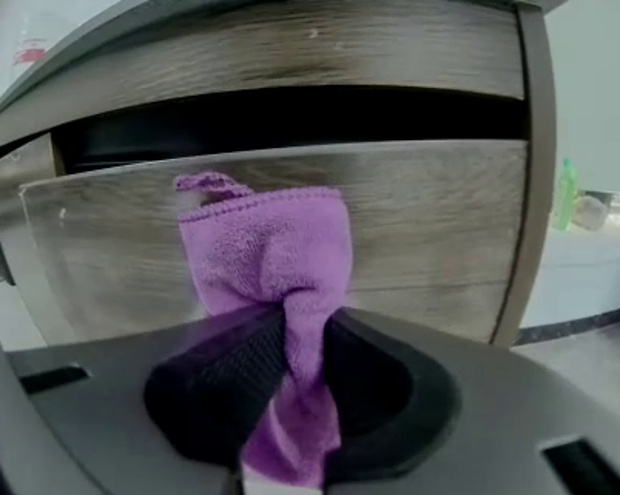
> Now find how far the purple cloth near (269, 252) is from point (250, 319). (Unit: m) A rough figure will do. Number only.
0.03
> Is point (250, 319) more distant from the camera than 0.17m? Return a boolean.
False
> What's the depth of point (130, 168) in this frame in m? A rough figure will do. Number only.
0.10
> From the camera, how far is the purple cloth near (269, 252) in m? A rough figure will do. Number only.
0.11
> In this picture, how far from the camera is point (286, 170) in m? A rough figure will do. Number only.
0.10
